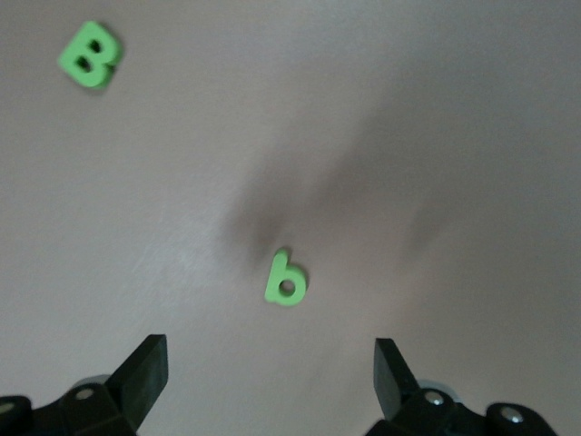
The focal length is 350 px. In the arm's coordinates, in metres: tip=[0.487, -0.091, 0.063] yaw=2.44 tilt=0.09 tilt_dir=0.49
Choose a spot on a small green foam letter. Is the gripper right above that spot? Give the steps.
Small green foam letter: at (89, 58)
Going straight down, the gripper lands at: (280, 305)
Error right in the picture ~ -0.103 m
Error up in the picture ~ 0.148 m
Picture right, in the arm's axes = (cos(yaw), sin(yaw)) = (cos(2.44), sin(2.44)) = (-0.764, 0.645)
Picture up, in the arm's axes = (-sin(yaw), cos(yaw)) = (-0.645, -0.764)
Move = error right * picture right + error up * picture up = -0.103 * (-0.764, 0.645) + 0.148 * (-0.645, -0.764) = (-0.017, -0.180) m
New position = tip + move = (0.487, -0.091) + (-0.017, -0.180) = (0.470, -0.271) m
Length of the move = sqrt((-0.017)**2 + (-0.180)**2) = 0.181 m
Lined up (within 0.02 m)? 0.181 >= 0.02, so no
